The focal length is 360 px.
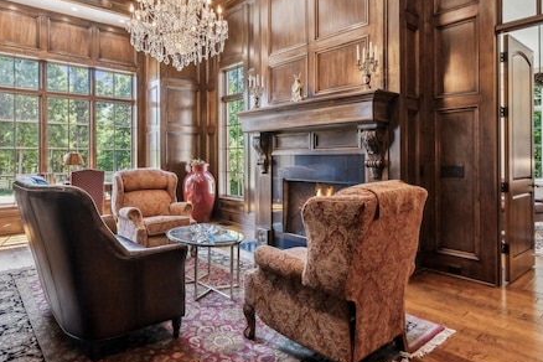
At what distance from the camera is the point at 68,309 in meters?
2.25

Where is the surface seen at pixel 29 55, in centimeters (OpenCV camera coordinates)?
(-411, -214, 571)

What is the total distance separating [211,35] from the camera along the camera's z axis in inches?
152

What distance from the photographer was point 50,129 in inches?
240

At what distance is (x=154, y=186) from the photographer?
4.89 metres

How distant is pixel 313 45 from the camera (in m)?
4.20

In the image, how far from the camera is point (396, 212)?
1.98m

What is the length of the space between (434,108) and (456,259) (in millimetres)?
1569

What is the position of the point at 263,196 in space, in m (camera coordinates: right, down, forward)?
(-0.13, 0.20, 4.99)

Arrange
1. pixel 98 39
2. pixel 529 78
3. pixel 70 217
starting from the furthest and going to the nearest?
pixel 98 39 → pixel 529 78 → pixel 70 217

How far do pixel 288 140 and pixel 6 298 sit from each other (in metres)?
3.34

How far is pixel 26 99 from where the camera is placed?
230 inches

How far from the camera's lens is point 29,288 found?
3.36 meters

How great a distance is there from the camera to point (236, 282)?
140 inches

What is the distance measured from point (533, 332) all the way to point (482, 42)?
2526 mm

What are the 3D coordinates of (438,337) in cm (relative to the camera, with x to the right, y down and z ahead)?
(113, 106, 262)

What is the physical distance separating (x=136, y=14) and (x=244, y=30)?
2622mm

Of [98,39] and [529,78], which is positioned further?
[98,39]

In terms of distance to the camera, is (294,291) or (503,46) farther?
(503,46)

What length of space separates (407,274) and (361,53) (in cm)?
239

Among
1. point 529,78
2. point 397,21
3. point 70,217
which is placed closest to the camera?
point 70,217

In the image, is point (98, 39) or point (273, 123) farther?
point (98, 39)

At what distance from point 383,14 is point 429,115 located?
1.16 metres
